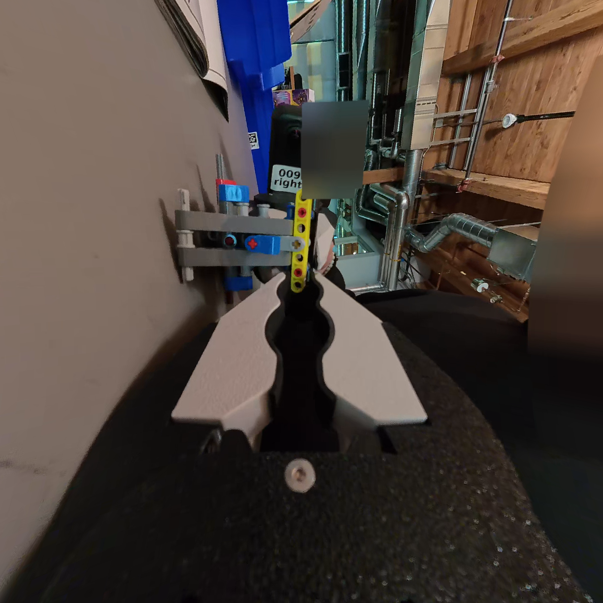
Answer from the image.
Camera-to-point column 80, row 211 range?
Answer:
approximately 2.6 inches
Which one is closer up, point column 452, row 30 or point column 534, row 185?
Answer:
point column 534, row 185
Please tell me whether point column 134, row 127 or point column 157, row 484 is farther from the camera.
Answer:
point column 134, row 127
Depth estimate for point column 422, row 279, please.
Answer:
approximately 169.7 inches
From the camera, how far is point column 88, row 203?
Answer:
approximately 2.7 inches
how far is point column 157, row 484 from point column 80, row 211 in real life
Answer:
approximately 2.6 inches
